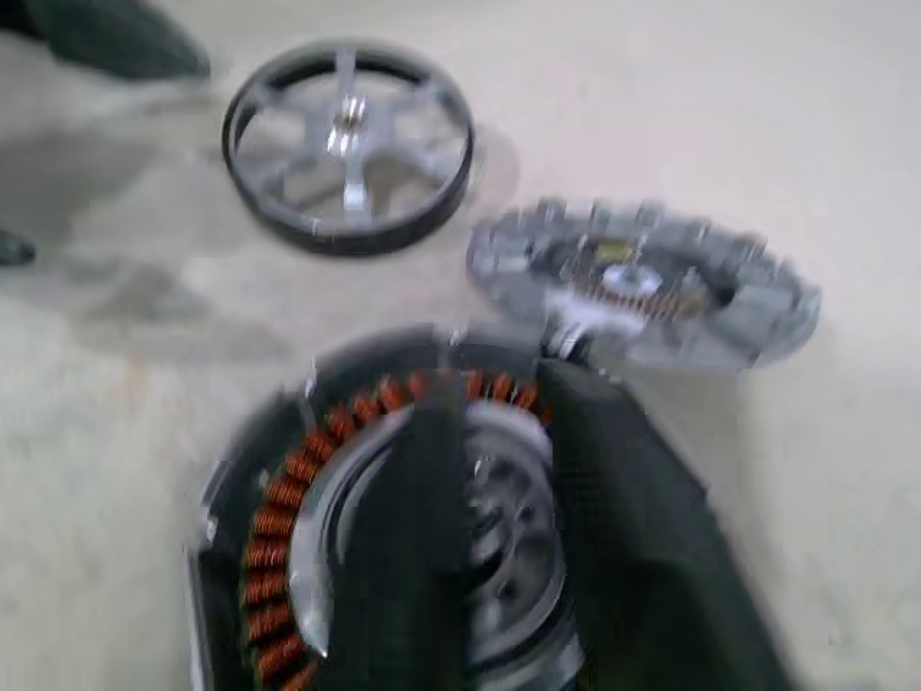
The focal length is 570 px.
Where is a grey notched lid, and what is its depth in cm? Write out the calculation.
Location: (669, 291)
Opposite edges: (469, 256), (818, 312)
Size in the image = √((818 - 469)² + (312 - 256)²) = 353 px
True size ≈ 7.9 cm
Distance = focal length × true size / size in the image = 570 × 7.9 / 353 = 12.8 cm
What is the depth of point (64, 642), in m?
0.101
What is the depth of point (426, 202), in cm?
15.8
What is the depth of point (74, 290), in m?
0.157
